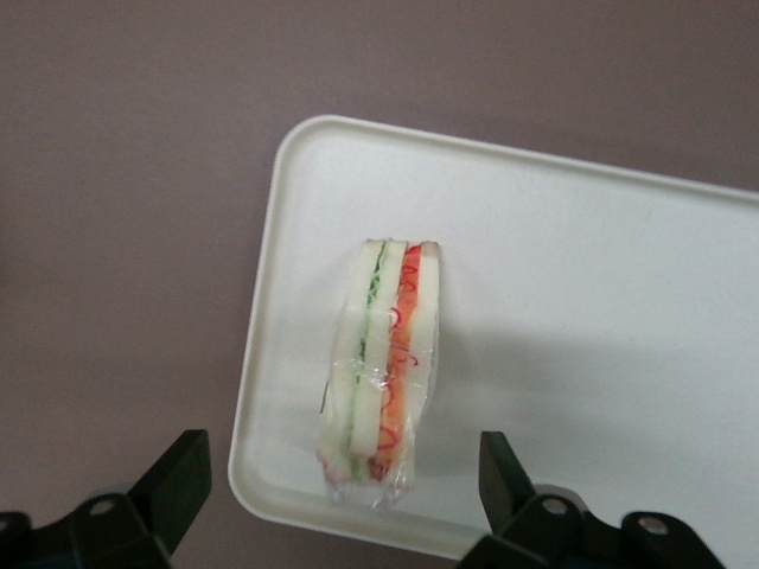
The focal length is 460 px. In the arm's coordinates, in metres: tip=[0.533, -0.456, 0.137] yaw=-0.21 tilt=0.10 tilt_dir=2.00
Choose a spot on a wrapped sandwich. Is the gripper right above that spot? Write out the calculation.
Wrapped sandwich: pixel (386, 369)
Going straight down, the gripper lands at: (364, 389)
Offset right in the image: about 0.010 m
Offset up in the image: about 0.007 m
Image right, in the arm's axes = (cos(yaw), sin(yaw)) = (cos(-0.21), sin(-0.21)) = (0.978, -0.208)
Image up, in the arm's axes = (-sin(yaw), cos(yaw)) = (0.208, 0.978)
Move = offset right * image right + offset up * image up = 0.010 * (0.978, -0.208) + 0.007 * (0.208, 0.978) = (0.011, 0.005) m
Target = tip + move = (0.533, -0.456) + (0.011, 0.005) = (0.544, -0.451) m
Distance to move = sqrt(0.011^2 + 0.005^2) = 0.012 m
Lined up (within 0.02 m)? 0.012 < 0.02, so yes
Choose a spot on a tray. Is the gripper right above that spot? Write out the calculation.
Tray: pixel (569, 298)
Going straight down, the gripper lands at: (364, 389)
Offset right in the image: about 0.124 m
Offset up in the image: about 0.035 m
Image right, in the arm's axes = (cos(yaw), sin(yaw)) = (cos(-0.21), sin(-0.21)) = (0.978, -0.208)
Image up, in the arm's axes = (-sin(yaw), cos(yaw)) = (0.208, 0.978)
Move = offset right * image right + offset up * image up = 0.124 * (0.978, -0.208) + 0.035 * (0.208, 0.978) = (0.129, 0.008) m
Target = tip + move = (0.533, -0.456) + (0.129, 0.008) = (0.662, -0.448) m
Distance to move = sqrt(0.129^2 + 0.008^2) = 0.129 m
Lined up (within 0.02 m)? 0.129 >= 0.02, so no
